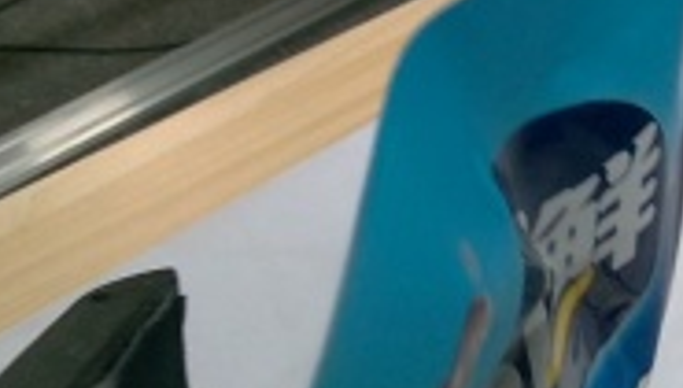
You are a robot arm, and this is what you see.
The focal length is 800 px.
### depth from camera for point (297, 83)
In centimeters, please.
45.5 cm

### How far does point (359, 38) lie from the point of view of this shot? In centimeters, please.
48.2 cm

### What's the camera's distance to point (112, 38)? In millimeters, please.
1417 mm

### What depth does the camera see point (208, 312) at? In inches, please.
13.3 in

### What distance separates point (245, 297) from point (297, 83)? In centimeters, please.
15.4 cm

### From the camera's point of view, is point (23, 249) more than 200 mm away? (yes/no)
Yes

